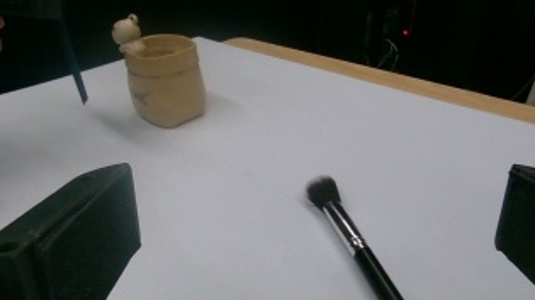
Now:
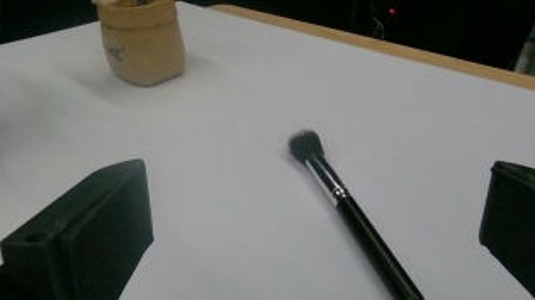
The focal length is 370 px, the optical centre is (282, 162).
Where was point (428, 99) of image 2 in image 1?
[442, 138]
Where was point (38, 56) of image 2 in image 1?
[67, 97]
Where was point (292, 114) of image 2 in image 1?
[309, 156]
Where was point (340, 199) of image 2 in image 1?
[357, 249]
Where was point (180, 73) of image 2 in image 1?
[201, 114]
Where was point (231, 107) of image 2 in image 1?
[250, 149]
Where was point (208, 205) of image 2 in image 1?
[230, 254]
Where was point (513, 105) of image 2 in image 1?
[528, 145]
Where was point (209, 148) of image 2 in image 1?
[230, 193]
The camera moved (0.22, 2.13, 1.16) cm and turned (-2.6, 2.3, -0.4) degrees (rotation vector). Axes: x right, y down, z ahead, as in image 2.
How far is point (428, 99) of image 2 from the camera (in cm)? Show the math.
Match in image 1: (442, 138)
Lens distortion: small
With the camera's turn undone = (442, 138) rotated by (2.6, -2.3, 0.4) degrees = (425, 123)
Shift in y = 123 - 99 = 24 px
Pixels from centre = 123 - 162 = -39 px
Depth = (focal length * move down - pixels from centre * move ahead) / shift = (370 * 2.13 - (-39) * 1.16) / 24 = (788.1 - (-45.24)) / 24 = 833.34 / 24 = 34.7 cm
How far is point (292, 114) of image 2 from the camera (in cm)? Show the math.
Match in image 1: (309, 156)
Lens distortion: small
With the camera's turn undone = (309, 156) rotated by (2.6, -2.3, 0.4) degrees = (294, 139)
Shift in y = 139 - 114 = 25 px
Pixels from centre = 139 - 162 = -23 px
Depth = (focal length * move down - pixels from centre * move ahead) / shift = (370 * 2.13 - (-23) * 1.16) / 25 = (788.1 - (-26.68)) / 25 = 814.78 / 25 = 32.6 cm
